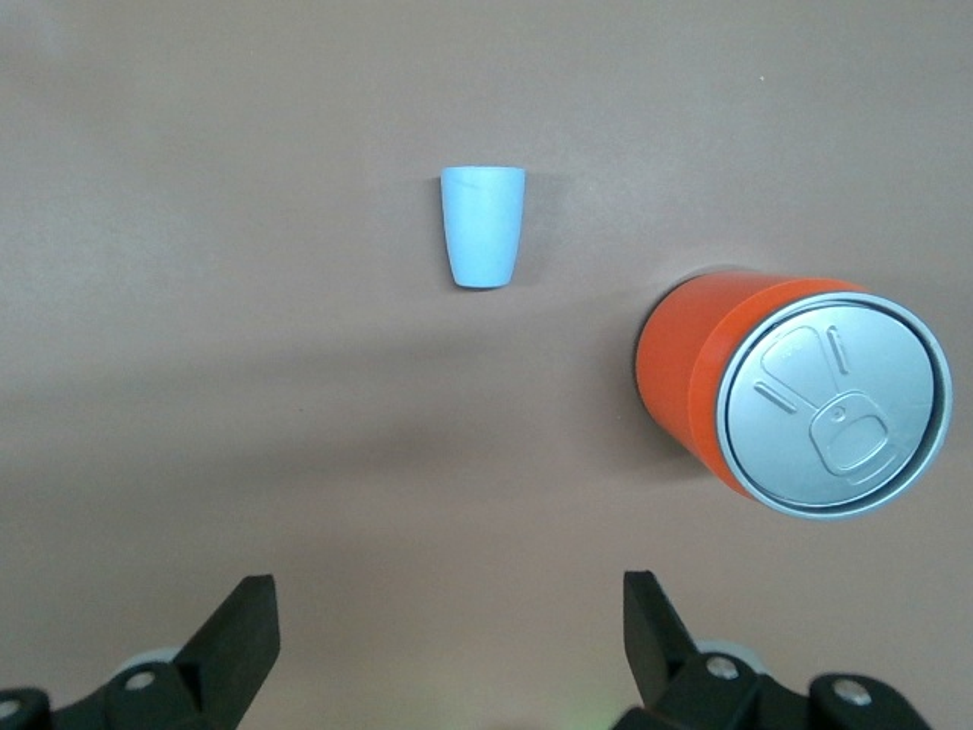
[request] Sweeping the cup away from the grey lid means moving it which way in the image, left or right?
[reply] Left.
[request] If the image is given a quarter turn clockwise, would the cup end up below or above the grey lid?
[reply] Above.
